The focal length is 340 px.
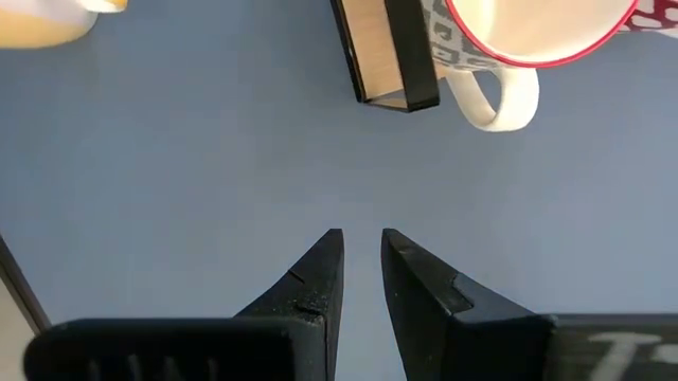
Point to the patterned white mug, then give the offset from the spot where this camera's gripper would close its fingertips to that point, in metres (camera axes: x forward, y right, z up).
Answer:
[531, 31], offset (0.024, 0.066, 0.081)

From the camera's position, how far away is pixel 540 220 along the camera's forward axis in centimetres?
31.2

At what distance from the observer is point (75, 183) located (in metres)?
0.285

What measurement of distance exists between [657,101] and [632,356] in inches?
14.26

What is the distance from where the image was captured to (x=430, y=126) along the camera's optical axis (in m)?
0.286

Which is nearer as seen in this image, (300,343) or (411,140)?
(300,343)

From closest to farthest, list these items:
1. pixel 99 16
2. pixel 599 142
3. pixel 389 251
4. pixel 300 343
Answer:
pixel 300 343 < pixel 389 251 < pixel 99 16 < pixel 599 142

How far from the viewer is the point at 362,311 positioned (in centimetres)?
32.9

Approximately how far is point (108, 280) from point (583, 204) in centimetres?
43.8

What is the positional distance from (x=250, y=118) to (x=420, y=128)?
0.458ft

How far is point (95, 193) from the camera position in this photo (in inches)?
11.33

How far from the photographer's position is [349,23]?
0.223m

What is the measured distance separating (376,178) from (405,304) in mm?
216

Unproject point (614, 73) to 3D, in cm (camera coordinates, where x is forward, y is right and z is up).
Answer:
(28.2, 23.1, 9.6)

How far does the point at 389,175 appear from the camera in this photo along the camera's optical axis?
295 millimetres

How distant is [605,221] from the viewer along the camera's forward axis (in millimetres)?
316

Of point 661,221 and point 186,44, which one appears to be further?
point 661,221

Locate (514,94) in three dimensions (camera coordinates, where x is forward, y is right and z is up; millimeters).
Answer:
(146, 76, 40)
